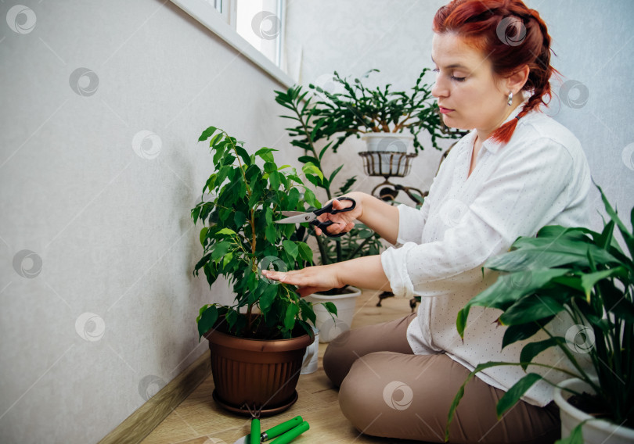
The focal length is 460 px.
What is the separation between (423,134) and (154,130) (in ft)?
7.14

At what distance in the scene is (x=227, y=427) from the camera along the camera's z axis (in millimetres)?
1108

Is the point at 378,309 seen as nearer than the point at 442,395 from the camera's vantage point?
No

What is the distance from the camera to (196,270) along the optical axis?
3.97 ft

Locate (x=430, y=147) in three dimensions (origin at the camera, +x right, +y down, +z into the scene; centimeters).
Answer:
(71, -47, 293)

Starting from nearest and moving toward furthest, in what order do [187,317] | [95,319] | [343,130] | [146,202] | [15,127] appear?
[15,127], [95,319], [146,202], [187,317], [343,130]

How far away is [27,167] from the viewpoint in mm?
716

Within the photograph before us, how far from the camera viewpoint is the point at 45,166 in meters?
0.75

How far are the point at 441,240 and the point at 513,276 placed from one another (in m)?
0.38

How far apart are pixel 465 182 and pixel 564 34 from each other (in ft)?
3.73

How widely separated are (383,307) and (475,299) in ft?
5.91

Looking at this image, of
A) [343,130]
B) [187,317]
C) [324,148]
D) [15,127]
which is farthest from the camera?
[343,130]

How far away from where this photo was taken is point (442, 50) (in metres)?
1.02

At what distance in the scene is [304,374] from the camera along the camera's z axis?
5.01ft

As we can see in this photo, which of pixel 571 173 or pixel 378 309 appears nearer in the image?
pixel 571 173

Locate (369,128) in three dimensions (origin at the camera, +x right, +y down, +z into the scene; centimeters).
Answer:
(30, -53, 265)

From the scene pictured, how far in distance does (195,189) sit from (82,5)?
0.58 metres

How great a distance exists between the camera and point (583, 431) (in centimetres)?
69

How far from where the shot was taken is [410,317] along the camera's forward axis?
1451mm

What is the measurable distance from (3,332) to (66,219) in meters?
0.21

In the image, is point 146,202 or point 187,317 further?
point 187,317

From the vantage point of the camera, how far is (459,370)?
1059 mm

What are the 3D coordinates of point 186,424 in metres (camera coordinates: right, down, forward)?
(-0.31, 0.49, 1.12)
